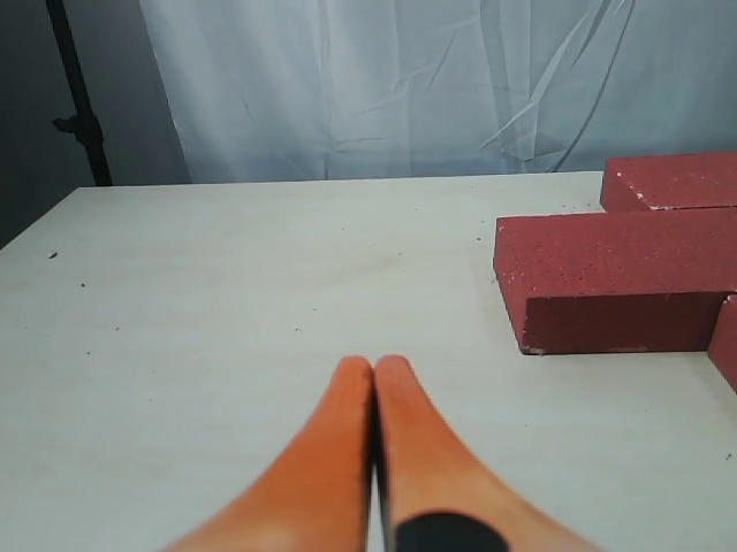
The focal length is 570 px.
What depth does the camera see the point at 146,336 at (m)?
0.449 meters
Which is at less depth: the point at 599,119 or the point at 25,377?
the point at 25,377
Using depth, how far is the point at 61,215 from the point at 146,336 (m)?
0.293 meters
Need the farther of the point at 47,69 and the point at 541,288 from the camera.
the point at 47,69
